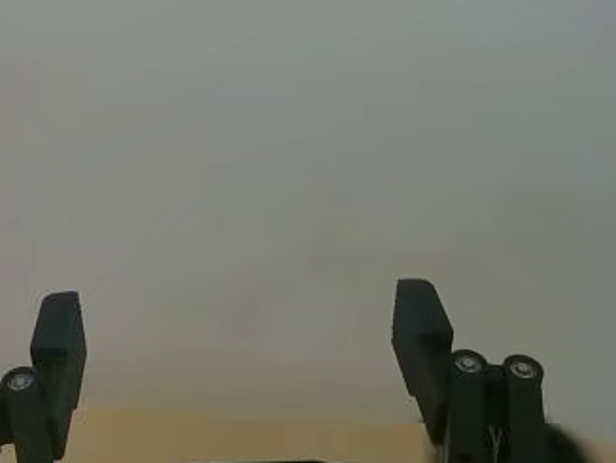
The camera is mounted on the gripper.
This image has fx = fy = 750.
Pixel 0,341 is at a depth of 41.7 cm.
Of pixel 8,274 and pixel 27,51, nearest the camera position is pixel 27,51.
Measured from the camera, the closer of pixel 223,431 and pixel 599,310 is pixel 223,431.
The direct distance between pixel 356,84 and pixel 27,51 works out to 16.4 cm.
From the viewpoint of this photo, pixel 356,84 is 36.8 cm away.
